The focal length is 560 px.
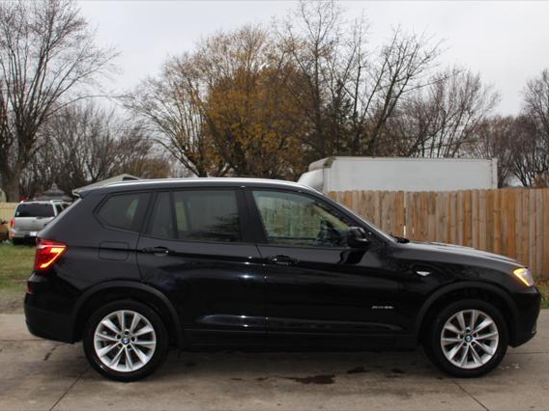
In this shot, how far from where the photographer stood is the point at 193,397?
4.68 metres

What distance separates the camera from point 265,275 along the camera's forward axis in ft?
16.3

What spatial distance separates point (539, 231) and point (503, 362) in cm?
613

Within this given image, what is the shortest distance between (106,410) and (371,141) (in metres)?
25.9

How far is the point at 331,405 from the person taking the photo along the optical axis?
450 cm

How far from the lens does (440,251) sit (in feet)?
17.1

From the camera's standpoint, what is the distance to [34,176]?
55.3 meters

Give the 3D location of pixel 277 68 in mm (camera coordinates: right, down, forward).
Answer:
(201, -8168, 33187)

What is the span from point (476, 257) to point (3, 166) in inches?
1423

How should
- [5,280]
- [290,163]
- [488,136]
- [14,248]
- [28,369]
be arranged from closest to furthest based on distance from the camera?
[28,369] → [5,280] → [14,248] → [290,163] → [488,136]

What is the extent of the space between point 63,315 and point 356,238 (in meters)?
2.67

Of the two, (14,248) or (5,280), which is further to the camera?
(14,248)

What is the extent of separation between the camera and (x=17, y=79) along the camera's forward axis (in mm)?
34363

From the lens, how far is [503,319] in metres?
5.08

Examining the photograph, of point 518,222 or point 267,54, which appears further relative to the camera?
point 267,54

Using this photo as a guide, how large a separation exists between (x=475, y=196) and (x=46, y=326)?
341 inches

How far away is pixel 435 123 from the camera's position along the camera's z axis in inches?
1491

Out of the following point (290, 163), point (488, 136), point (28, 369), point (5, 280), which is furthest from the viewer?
point (488, 136)

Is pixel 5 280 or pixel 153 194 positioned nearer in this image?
pixel 153 194

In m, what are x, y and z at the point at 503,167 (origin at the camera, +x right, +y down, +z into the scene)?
(21.84, -3.65, 53.36)

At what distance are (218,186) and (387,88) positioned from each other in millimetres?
24415

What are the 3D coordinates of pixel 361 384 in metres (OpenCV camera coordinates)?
(0.77, 1.60, 5.00)

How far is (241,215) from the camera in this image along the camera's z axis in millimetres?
5131
